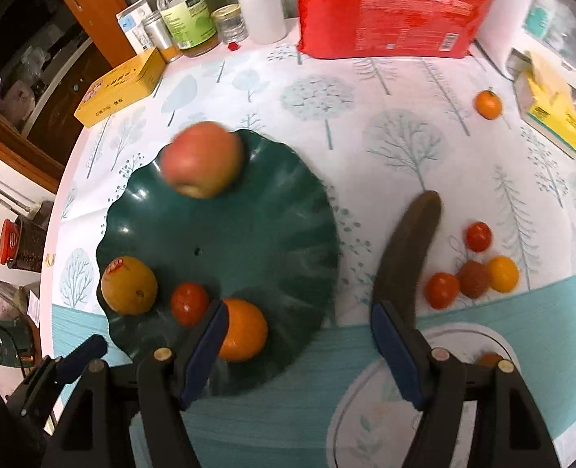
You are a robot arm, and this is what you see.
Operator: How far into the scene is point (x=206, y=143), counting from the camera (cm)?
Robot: Looks like 19.3 cm.
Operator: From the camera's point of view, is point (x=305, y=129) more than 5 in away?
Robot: yes
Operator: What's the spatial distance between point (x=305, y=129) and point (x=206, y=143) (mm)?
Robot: Straight line: 105 mm.
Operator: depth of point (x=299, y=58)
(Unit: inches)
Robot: It's about 11.3 in away.
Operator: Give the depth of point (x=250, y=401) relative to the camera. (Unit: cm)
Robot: I'd estimate 17.4 cm.
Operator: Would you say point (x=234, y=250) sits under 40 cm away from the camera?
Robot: yes
